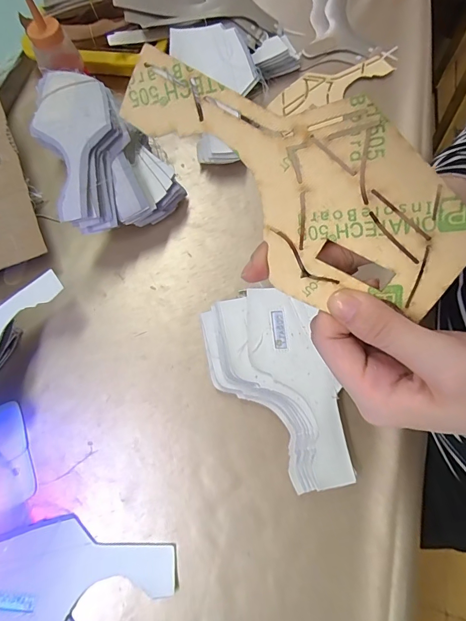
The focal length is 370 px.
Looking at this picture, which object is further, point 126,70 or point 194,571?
point 126,70

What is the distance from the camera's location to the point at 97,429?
0.346 m

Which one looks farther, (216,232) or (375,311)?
(216,232)

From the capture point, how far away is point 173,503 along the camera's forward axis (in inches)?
12.95

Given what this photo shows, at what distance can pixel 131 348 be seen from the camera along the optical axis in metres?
0.369

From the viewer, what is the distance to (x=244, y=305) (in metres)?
0.351

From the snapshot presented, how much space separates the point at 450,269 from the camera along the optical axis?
6.81 inches

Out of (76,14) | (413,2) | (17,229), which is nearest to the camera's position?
(17,229)

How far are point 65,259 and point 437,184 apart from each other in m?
0.361

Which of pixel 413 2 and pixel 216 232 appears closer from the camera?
pixel 216 232

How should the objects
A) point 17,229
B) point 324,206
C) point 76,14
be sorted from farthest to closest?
point 76,14
point 17,229
point 324,206

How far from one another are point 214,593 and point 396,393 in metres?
0.241

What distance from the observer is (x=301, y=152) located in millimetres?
158

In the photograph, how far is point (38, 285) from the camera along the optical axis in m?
0.339

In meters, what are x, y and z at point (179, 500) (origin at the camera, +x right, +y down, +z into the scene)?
(-0.047, 0.158, 0.330)

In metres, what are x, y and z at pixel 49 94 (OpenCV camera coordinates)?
(-0.185, -0.218, 0.345)

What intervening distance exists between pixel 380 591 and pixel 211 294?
27.1 cm

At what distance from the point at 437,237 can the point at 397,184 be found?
0.030 metres

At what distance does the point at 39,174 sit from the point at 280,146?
1.248 feet

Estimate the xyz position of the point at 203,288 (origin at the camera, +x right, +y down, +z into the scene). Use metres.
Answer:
(-0.032, -0.024, 0.383)

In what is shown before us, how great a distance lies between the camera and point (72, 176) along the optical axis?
33.2cm

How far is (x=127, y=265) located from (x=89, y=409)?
0.148 m

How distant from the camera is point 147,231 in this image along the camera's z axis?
1.317 ft
